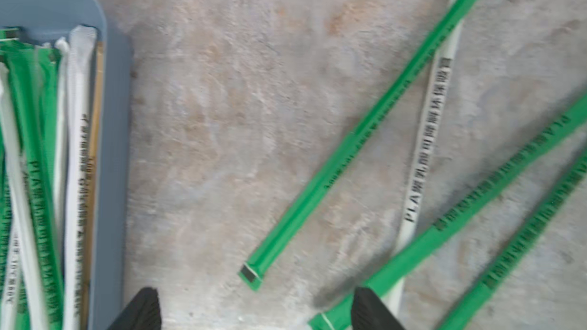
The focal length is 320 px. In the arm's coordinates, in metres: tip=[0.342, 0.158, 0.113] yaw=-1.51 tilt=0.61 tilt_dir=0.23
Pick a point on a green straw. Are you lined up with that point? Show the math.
Green straw: at (254, 268)
Going straight down, the gripper lands at: (282, 239)
Offset right in the picture ≈ -0.017 m
Offset up in the picture ≈ -0.017 m
Picture right, in the arm's axes = (cos(yaw), sin(yaw)) = (cos(-1.51), sin(-1.51)) = (0.061, -0.998)
Picture up, in the arm's axes = (-sin(yaw), cos(yaw)) = (0.998, 0.061)
Move = offset right × picture right + offset up × picture up = -0.017 × (0.061, -0.998) + (-0.017) × (0.998, 0.061) = (-0.018, 0.016) m
New position = tip + move = (0.342, 0.158) + (-0.018, 0.016) = (0.324, 0.174) m
Distance to move = √((-0.018)² + 0.016²) = 0.024 m
Lined up (within 0.02 m)? 0.024 ≥ 0.02, so no
